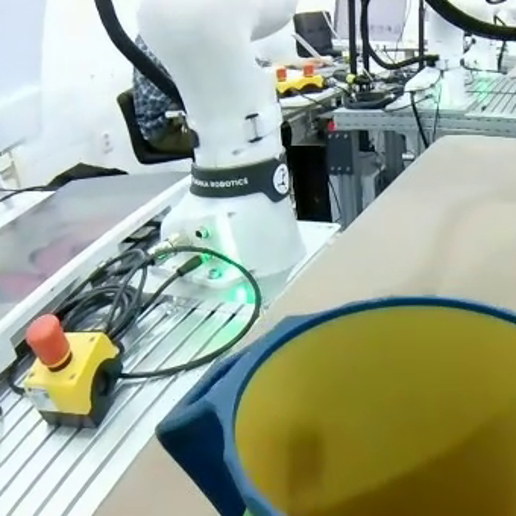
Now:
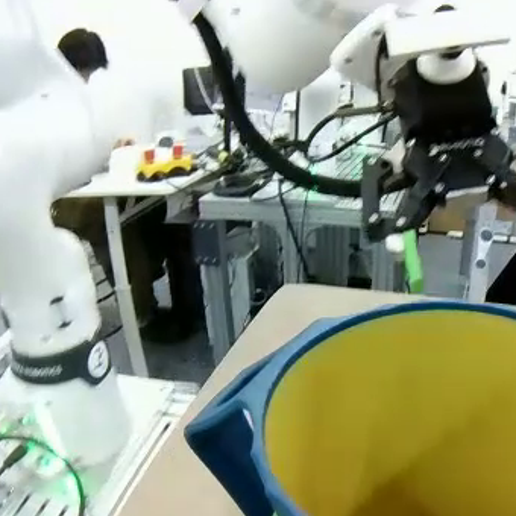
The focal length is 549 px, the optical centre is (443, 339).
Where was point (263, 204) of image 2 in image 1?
[396, 114]
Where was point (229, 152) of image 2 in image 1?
[357, 75]
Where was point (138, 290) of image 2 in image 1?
hidden
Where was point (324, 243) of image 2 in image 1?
hidden
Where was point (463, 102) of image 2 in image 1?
out of view
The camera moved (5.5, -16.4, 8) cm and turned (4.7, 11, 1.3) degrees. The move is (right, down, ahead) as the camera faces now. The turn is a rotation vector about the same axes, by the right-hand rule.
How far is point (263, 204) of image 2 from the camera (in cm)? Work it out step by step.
Match in image 1: (396, 114)
Lens distortion: too large to triangulate
Depth by eye ≈ 148.3 cm
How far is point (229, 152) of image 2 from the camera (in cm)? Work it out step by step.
Match in image 1: (357, 75)
Lens distortion: too large to triangulate
Depth by eye ≈ 179.5 cm
